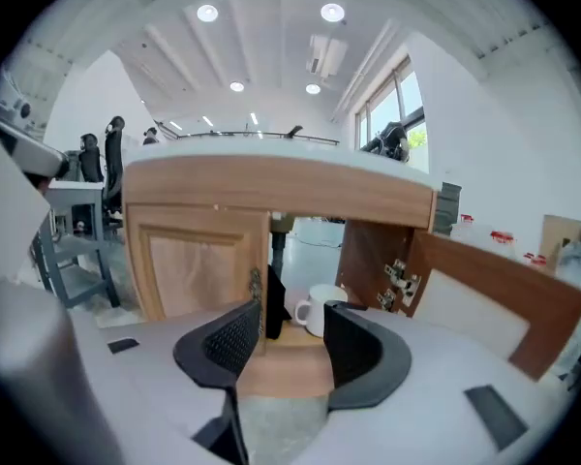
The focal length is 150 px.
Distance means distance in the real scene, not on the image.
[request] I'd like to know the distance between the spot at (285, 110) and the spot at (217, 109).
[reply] 292.5 cm.
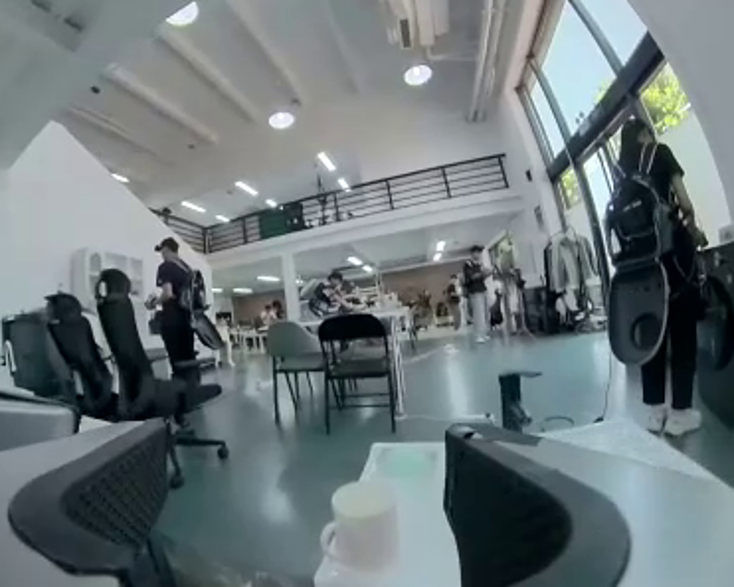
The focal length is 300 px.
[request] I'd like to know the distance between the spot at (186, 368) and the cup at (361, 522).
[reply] 138.0 cm.
